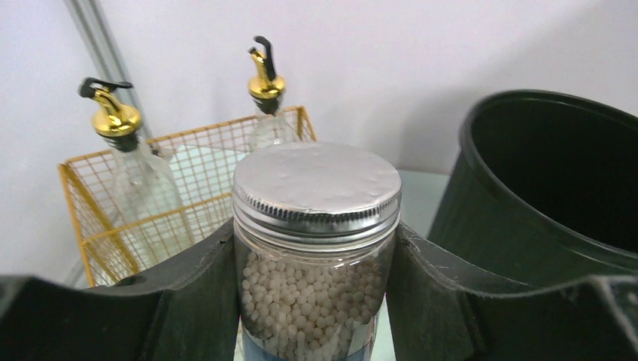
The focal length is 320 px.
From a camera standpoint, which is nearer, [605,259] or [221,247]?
[221,247]

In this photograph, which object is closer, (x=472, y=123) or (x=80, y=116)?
(x=472, y=123)

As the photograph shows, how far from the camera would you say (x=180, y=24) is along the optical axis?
0.50 meters

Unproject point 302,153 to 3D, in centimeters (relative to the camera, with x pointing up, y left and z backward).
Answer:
(1.0, 0.7, -11.9)

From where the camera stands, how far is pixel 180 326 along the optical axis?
0.07 m

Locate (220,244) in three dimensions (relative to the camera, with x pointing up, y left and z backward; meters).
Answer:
(-0.021, 0.033, -0.107)

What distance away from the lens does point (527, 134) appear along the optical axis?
413 mm

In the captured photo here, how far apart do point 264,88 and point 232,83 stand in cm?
29.3

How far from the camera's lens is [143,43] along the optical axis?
52.4cm

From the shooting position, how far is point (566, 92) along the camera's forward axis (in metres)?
0.53

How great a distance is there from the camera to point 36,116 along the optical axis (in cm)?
43.1

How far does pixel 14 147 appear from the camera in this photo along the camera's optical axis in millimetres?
407

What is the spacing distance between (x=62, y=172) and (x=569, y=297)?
14.93 inches

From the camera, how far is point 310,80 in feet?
1.81

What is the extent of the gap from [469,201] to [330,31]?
32.5cm

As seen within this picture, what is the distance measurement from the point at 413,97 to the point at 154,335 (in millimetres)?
559

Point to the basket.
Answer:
(98, 226)

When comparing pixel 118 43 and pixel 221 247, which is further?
pixel 118 43
